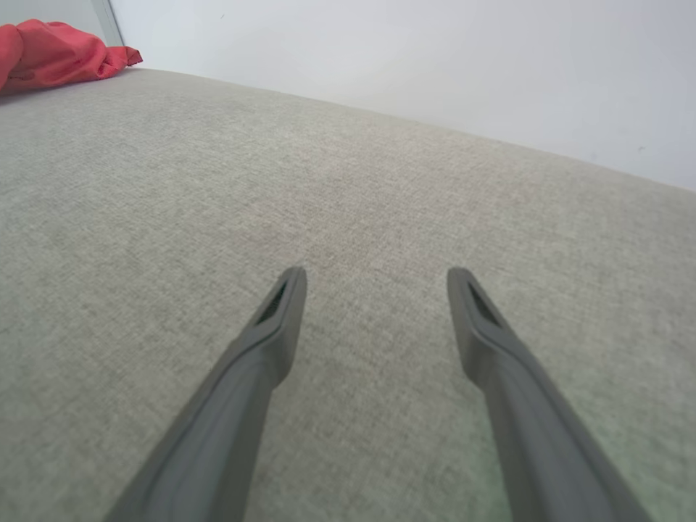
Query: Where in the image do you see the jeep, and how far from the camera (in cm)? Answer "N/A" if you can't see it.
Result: N/A
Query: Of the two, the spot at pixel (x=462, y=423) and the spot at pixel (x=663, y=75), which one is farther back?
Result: The spot at pixel (x=663, y=75).
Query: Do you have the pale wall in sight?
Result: Yes.
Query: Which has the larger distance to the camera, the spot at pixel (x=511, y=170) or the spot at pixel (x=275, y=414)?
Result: The spot at pixel (x=511, y=170).
